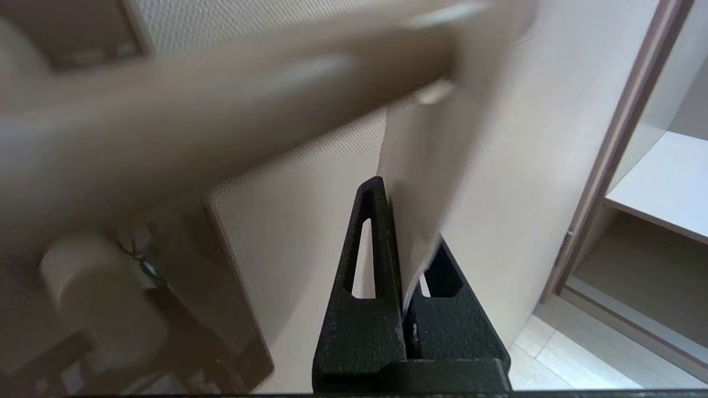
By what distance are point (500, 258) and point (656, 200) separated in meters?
0.585

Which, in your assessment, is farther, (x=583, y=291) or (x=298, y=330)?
(x=583, y=291)

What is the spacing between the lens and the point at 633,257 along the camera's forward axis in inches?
46.77

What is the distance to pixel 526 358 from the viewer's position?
1028 mm

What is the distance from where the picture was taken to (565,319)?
1.110 meters

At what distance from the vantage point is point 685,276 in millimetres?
1124

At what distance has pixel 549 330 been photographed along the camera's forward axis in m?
1.087

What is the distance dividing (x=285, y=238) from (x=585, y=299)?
119.3 centimetres

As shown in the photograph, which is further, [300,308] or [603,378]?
[603,378]

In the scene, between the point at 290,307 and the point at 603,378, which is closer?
the point at 290,307

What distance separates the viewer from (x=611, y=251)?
121.4cm

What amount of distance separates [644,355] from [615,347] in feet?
0.227

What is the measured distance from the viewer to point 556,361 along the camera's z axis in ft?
3.332

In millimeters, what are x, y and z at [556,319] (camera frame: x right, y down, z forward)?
(629, 351, 1115)

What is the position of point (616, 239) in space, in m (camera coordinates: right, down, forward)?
(0.919, 0.115, 1.250)

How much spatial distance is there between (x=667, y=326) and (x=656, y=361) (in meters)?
0.104

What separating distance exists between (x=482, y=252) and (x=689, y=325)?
2.948 ft

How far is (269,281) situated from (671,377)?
1.222m

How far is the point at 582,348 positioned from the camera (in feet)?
3.405

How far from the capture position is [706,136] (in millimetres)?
1129

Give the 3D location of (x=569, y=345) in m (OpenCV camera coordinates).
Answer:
(0.633, 0.408, 1.049)
